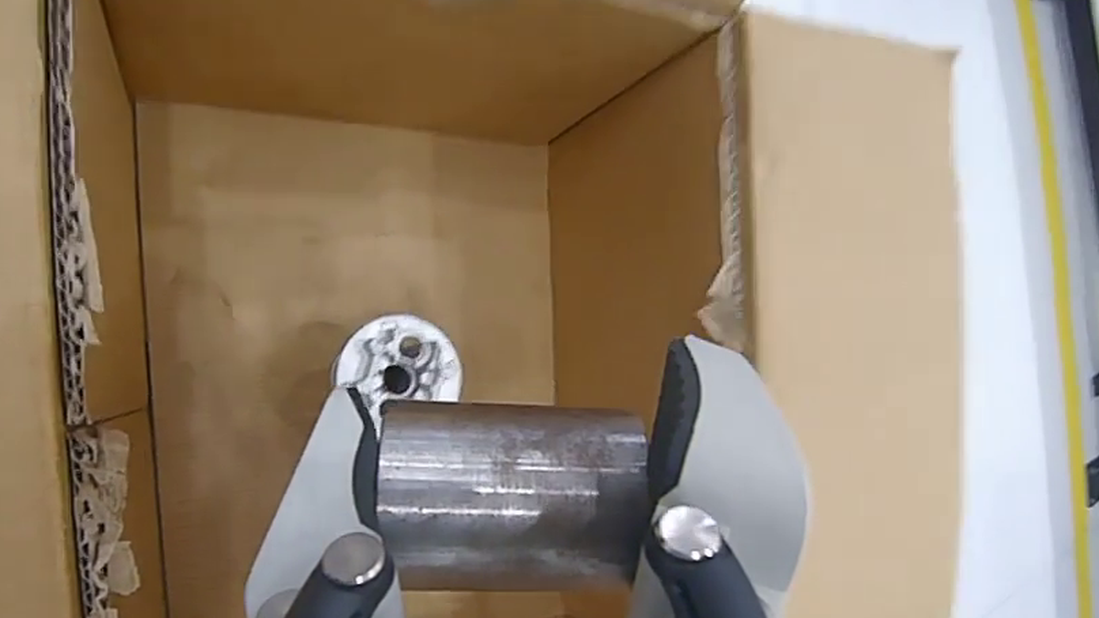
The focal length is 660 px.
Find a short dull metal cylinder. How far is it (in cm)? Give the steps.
Location: (503, 497)
Opposite edges: (505, 591), (510, 404)
Span in pixels = sqrt((510 - 505)^2 + (591 - 404)^2) = 187 px
Actual span: about 3.2 cm
Distance from the camera = focal length * actual span / span in pixels = 660 * 3.2 / 187 = 11.3 cm
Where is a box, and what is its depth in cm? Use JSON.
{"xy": [299, 55], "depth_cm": 26.7}
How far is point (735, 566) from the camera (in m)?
0.083
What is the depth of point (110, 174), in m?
0.228
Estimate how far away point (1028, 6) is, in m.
1.697
